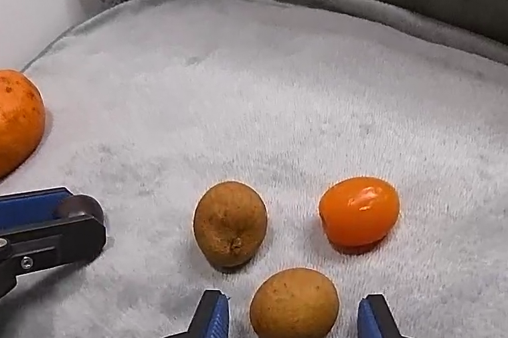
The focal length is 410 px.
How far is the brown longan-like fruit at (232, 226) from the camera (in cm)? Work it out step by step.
True size ~ 2.8 cm
Edges: (208, 190), (253, 258)
Size in the image = sqrt((253 - 208)**2 + (258 - 190)**2) = 82 px
Distance = focal length * true size / size in the image = 410 * 2.8 / 82 = 14.0 cm
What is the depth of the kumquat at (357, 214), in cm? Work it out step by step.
True size ~ 2.8 cm
Edges: (322, 227), (399, 200)
Size in the image = sqrt((399 - 322)**2 + (227 - 200)**2) = 82 px
Distance = focal length * true size / size in the image = 410 * 2.8 / 82 = 14.0 cm
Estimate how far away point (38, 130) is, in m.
0.216
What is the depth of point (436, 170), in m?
0.160
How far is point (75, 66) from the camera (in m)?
0.274
